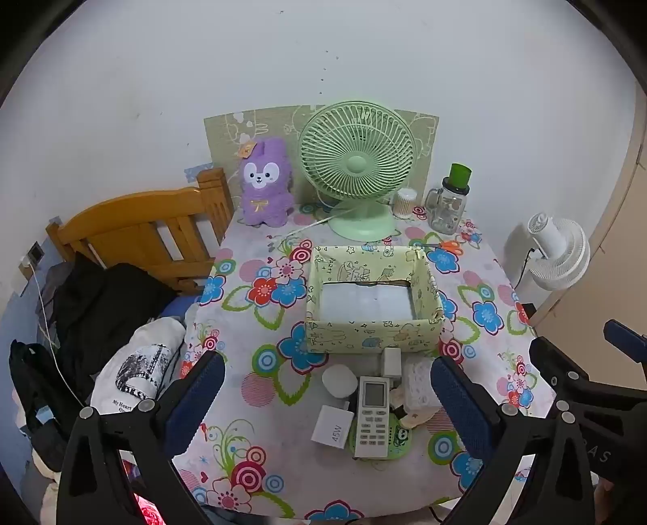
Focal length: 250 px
viewer distance to the point at (263, 345): 0.401 m.
the point at (491, 183) distance to camera: 0.622 m.
distance from the point at (140, 319) to the point at (439, 115): 1.066 m.
nearer to lens (the point at (372, 180) / the point at (391, 389)): The point at (391, 389).
